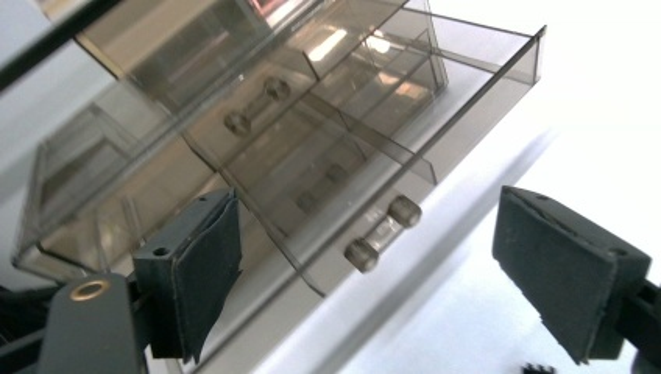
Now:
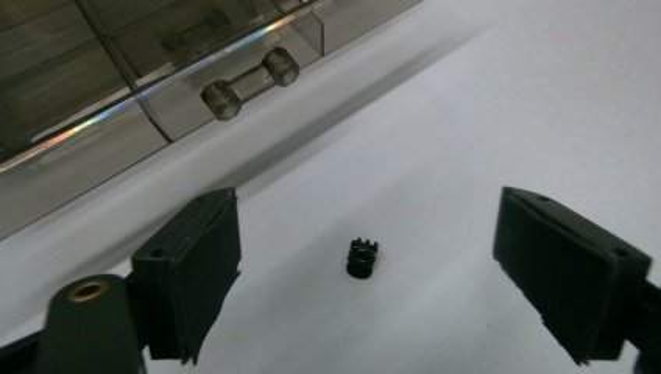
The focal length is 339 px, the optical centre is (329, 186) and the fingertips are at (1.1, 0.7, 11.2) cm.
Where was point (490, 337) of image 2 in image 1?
out of view
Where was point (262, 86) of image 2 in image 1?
[393, 234]
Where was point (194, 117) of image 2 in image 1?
[339, 271]
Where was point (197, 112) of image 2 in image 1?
[340, 266]
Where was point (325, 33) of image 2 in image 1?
[434, 168]
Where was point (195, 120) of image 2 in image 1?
[340, 273]
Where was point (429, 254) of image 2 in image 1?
out of view
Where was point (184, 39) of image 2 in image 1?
[313, 195]
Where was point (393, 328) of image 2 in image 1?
out of view
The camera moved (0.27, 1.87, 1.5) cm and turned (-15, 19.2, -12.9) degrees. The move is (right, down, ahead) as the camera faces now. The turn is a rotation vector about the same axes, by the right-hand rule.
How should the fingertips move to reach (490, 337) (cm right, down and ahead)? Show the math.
Match in image 1: out of view, so can't triangulate
Depth ~ 12.6 cm
Right of the camera = (x - centre x) * depth / focal length = (490 - 329) * 12.6 / 339 = 6.0 cm
Down from the camera = (y - centre y) * depth / focal length = (337 - 186) * 12.6 / 339 = 5.6 cm
Offset = (right, down, depth) - fingertips = (6.0, 5.6, 12.6) - (1.1, 0.7, 11.2) = (4.9, 4.9, 1.4) cm
If I closed now, would that point be between the fingertips? no
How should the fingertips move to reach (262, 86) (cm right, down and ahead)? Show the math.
Match in image 1: (393, 234)
Lens distortion: small
With the camera's turn undone = (393, 234) rotated by (15, -19.2, 12.9) degrees = (276, 145)
Disparity in y = 145 - 86 = 59 px
Pixels from centre = 145 - 186 = -41 px
Depth = (focal length * move down - pixels from centre * move ahead) / disparity = (339 * 1.87 - (-41) * 1.5) / 59 = (633.93 - (-61.5)) / 59 = 695.43 / 59 = 11.8 cm
Right of the camera = (x - centre x) * depth / focal length = (262 - 329) * 11.8 / 339 = -2.3 cm
Down from the camera = (y - centre y) * depth / focal length = (86 - 186) * 11.8 / 339 = -3.5 cm
Offset = (right, down, depth) - fingertips = (-2.3, -3.5, 11.8) - (1.1, 0.7, 11.2) = (-3.4, -4.2, 0.6) cm
If I closed now, would that point be between the fingertips? no
